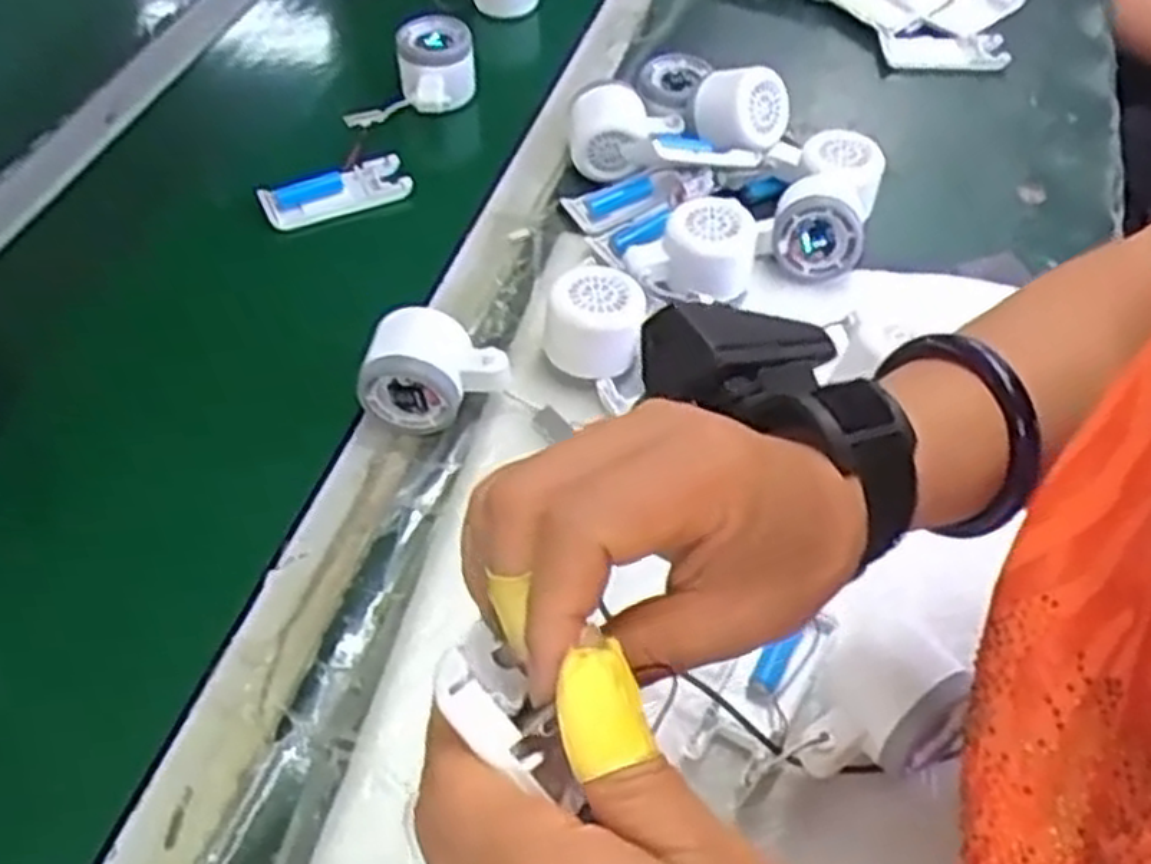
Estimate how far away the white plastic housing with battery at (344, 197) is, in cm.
75.8
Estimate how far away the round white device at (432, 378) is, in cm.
60.5
